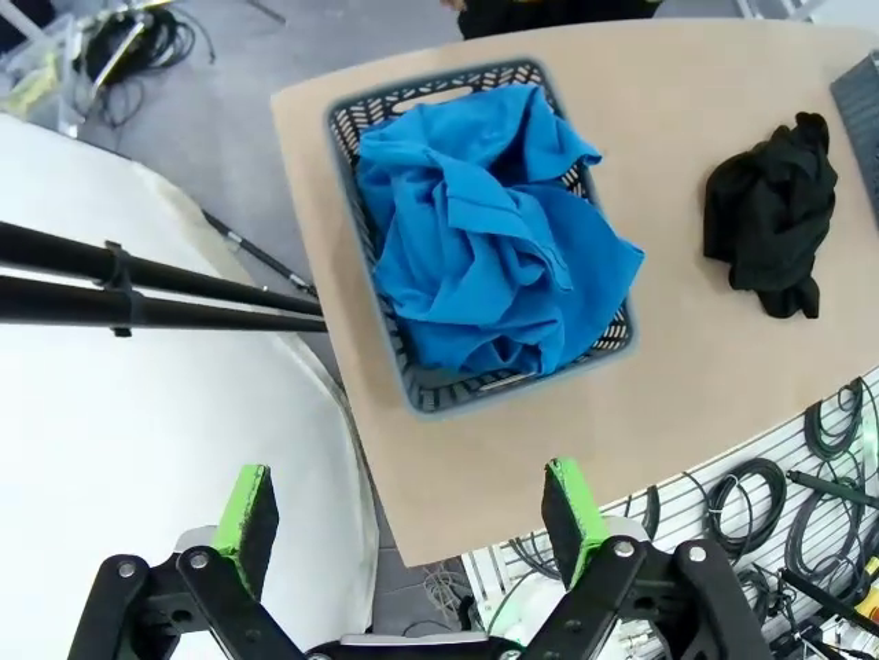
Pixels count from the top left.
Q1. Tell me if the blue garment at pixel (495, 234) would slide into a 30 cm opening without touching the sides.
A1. Yep

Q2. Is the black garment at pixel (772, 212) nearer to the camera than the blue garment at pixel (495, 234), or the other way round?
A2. The blue garment

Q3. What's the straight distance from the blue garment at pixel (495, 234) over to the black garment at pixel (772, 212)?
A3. 36.9 cm

